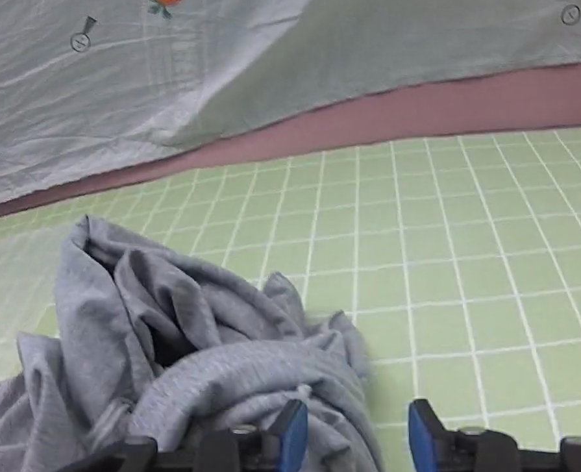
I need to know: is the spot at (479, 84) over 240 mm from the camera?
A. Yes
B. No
A. Yes
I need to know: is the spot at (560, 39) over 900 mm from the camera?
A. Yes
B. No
B. No
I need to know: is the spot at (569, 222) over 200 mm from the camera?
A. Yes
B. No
A. Yes
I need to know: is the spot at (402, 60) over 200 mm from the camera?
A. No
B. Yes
B. Yes
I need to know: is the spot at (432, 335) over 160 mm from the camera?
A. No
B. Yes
B. Yes
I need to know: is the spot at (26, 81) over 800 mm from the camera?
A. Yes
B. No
B. No
